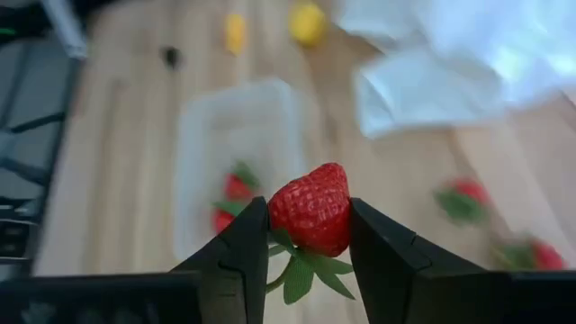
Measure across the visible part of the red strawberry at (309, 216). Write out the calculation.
Physical span ≈ 2.7 cm
Edge pixels: (309, 174), (309, 249)
Span in pixels = 249 − 174 = 75 px
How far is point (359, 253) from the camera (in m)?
0.092
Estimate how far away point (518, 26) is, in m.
0.212
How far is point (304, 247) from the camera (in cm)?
10.0
